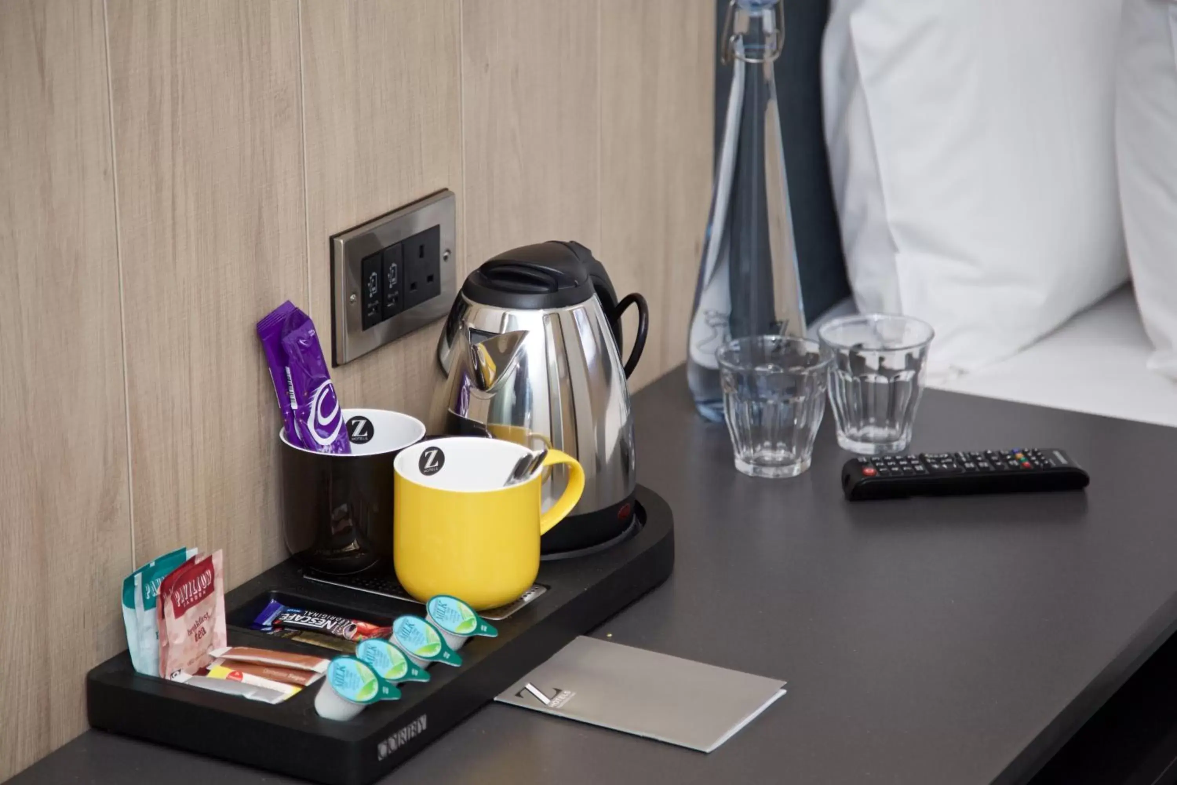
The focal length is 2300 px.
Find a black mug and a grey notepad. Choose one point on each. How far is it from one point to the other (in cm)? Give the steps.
Black mug: at (345, 494), depth ≈ 141.4 cm
Grey notepad: at (644, 693), depth ≈ 137.8 cm
Gap in the image plane ≈ 21.7 cm
Depth gap = 141.4 − 137.8 = 3.6 cm
Straight-line distance = √(gap in the image plane² + depth gap²) = √(21.7² + 3.6²) = 22.0 cm
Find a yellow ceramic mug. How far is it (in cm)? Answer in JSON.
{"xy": [472, 519], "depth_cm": 136.5}
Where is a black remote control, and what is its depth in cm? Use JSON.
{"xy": [962, 473], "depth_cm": 164.6}
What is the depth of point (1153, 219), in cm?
196.9
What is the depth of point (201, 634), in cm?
135.1
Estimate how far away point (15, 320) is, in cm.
125.0
